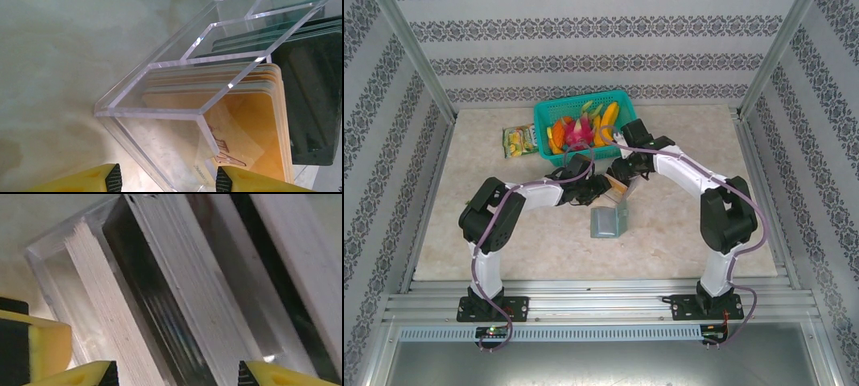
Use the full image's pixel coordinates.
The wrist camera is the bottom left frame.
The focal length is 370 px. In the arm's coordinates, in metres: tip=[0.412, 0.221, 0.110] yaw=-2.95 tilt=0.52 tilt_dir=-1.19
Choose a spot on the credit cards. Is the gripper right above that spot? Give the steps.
Credit cards: pixel (186, 301)
Going straight down, the gripper lands at: (187, 350)
Gap right in the picture ≈ 0.000 m
Gap up in the picture ≈ 0.016 m
Picture right, in the arm's axes = (cos(yaw), sin(yaw)) = (cos(-2.95), sin(-2.95)) = (-0.982, -0.190)
Picture up, in the arm's axes = (-sin(yaw), cos(yaw)) = (0.190, -0.982)
Move = gap right · picture right + gap up · picture up = 0.000 · (-0.982, -0.190) + 0.016 · (0.190, -0.982) = (0.003, -0.016) m
New position = tip + move = (0.412, 0.221) + (0.003, -0.016) = (0.415, 0.205) m
Distance to move = √(0.003² + (-0.016)²) = 0.016 m
Lined up (within 0.02 m)? 0.016 < 0.02, so yes
